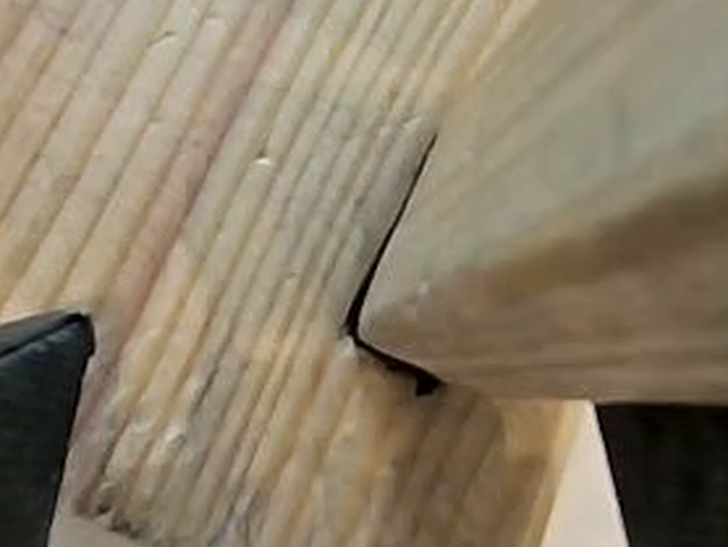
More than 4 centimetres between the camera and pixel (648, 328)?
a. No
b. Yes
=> b.
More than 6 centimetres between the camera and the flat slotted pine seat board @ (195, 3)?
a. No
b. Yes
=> b.
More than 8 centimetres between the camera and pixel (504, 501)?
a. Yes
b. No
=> a.
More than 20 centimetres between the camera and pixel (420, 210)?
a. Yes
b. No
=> b.
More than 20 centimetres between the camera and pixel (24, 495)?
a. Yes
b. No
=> b.
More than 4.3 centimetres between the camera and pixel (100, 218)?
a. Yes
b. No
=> a.
